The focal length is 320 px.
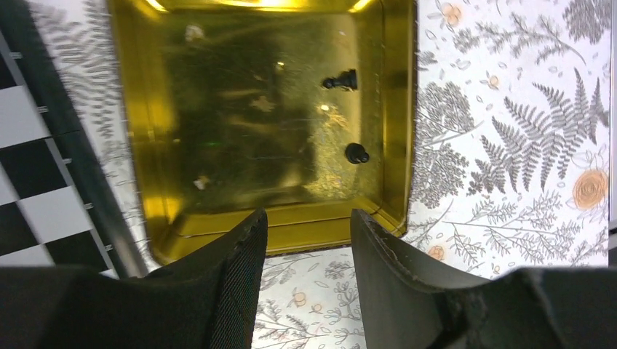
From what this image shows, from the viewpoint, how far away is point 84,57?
20.2 cm

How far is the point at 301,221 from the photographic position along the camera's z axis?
25.1cm

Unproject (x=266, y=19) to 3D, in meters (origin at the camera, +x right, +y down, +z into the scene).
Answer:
(-0.031, -0.109, 0.214)

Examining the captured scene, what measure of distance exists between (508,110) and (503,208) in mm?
91

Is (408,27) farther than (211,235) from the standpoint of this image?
No

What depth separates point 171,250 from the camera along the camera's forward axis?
0.643ft

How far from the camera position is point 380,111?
24.3cm

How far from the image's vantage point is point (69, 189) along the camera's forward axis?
0.202 metres

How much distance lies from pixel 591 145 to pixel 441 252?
0.178 m

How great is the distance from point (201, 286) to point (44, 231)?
0.692 feet

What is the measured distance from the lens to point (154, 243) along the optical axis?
0.184 m

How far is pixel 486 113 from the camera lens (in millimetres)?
268

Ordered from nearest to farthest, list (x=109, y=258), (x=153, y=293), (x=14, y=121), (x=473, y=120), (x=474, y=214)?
(x=153, y=293) → (x=14, y=121) → (x=109, y=258) → (x=473, y=120) → (x=474, y=214)

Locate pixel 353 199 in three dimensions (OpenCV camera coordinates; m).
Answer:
(0.035, 0.017, 0.256)

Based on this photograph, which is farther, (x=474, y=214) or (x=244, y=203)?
(x=474, y=214)

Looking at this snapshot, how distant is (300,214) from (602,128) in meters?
0.298

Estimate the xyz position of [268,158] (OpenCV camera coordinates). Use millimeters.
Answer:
(-32, -15, 235)

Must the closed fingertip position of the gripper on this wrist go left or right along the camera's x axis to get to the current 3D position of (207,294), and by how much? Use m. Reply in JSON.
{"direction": "left", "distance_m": 0.020}

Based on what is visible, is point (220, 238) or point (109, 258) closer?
point (220, 238)

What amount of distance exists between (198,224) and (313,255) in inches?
3.81

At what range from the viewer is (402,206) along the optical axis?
219 mm

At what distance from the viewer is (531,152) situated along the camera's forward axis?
28.5 cm

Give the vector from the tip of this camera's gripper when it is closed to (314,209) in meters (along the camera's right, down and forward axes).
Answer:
(0.003, 0.007, 0.102)

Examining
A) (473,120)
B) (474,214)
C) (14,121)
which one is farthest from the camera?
(474,214)

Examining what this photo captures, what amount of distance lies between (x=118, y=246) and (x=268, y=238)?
4.12 inches

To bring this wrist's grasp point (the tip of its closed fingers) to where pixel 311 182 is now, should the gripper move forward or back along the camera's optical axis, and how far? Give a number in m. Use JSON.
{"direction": "forward", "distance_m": 0.096}

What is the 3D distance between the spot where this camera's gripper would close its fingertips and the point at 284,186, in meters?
0.096
